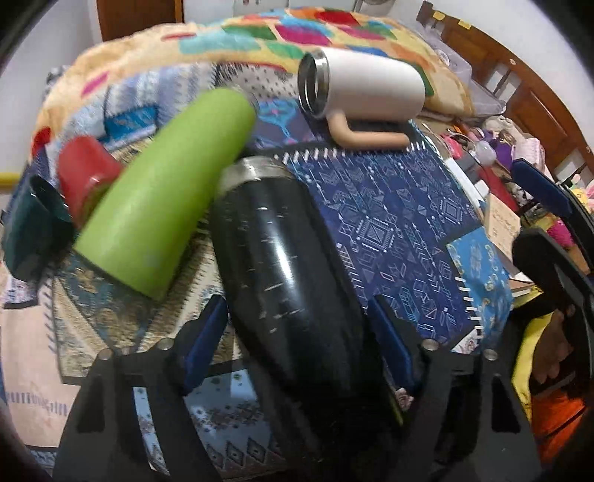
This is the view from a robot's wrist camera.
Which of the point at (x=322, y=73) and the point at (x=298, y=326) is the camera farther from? The point at (x=322, y=73).
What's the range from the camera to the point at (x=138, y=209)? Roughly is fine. Approximately 96 millimetres.
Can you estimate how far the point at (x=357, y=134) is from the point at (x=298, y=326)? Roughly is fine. Approximately 192 millimetres.
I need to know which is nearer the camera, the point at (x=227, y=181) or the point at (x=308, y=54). The point at (x=227, y=181).
